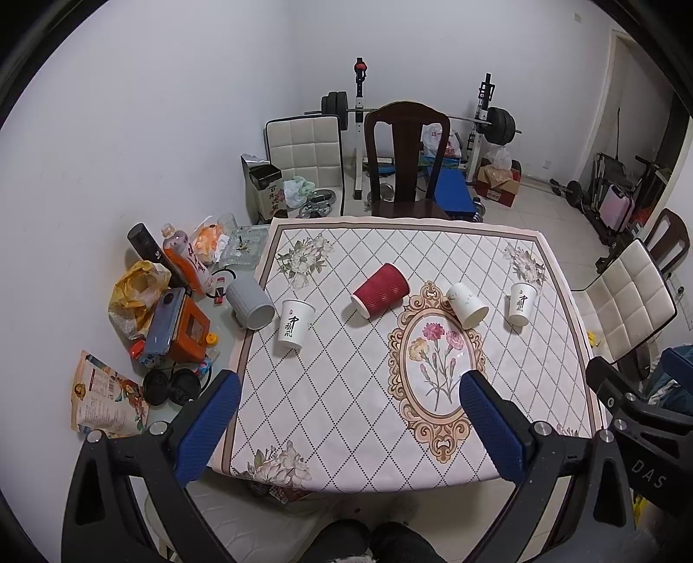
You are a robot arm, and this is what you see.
**Check whether point 361,71 lies at a greater depth than point 472,349.
1. No 2. Yes**
2. Yes

**Check whether the table at pixel 559,347 lies at a greater depth than point 383,208.
1. Yes 2. No**
2. No

**Check whether point 460,343 lies at a greater depth than point 433,90.
1. No 2. Yes**
1. No

**What's the distance between point 297,223 and the table at pixel 559,347?
1. 84.8in 2. 52.4in 3. 32.4in**
3. 32.4in

